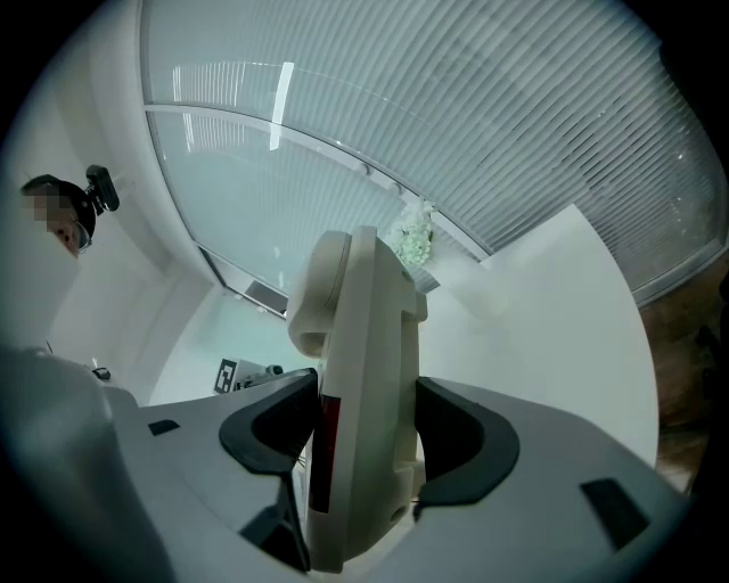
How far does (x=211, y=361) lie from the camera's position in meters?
1.439

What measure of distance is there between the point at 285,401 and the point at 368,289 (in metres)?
0.068

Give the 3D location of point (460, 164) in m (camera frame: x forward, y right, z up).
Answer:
(0.315, 0.220, 0.290)

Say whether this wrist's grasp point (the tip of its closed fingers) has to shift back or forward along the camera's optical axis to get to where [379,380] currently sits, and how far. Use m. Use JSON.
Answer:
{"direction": "back", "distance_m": 0.027}

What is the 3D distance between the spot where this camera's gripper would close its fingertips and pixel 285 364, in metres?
2.120

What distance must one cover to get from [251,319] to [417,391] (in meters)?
2.248

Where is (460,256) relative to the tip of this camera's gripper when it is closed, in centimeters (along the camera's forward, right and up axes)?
(17.8, 17.9, 11.3)

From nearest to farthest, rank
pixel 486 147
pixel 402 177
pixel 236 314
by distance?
1. pixel 486 147
2. pixel 402 177
3. pixel 236 314

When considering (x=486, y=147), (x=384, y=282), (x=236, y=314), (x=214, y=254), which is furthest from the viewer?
(x=236, y=314)

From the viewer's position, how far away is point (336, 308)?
94mm

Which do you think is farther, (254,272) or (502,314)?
(254,272)

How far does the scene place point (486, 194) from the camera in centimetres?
34.1

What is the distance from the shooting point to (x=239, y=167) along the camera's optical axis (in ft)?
1.558

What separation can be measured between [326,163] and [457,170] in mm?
346

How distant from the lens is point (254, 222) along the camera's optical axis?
695 millimetres

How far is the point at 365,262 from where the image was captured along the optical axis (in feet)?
0.315

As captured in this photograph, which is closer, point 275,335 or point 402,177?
point 402,177

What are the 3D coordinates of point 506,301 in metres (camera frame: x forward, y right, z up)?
(0.298, 0.292, -0.023)

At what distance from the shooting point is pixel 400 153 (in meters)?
0.345

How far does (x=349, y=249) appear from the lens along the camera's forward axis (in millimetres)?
101

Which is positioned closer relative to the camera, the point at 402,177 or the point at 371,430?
the point at 371,430

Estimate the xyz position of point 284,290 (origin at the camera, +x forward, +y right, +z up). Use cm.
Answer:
(119.7, -59.6, -0.7)

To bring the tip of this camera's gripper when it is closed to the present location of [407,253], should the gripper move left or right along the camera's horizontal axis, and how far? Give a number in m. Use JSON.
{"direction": "right", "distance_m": 0.066}

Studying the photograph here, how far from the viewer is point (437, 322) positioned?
50.2cm

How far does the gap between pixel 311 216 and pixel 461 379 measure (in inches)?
26.37

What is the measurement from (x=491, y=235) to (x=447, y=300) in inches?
9.21

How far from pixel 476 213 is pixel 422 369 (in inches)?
18.13
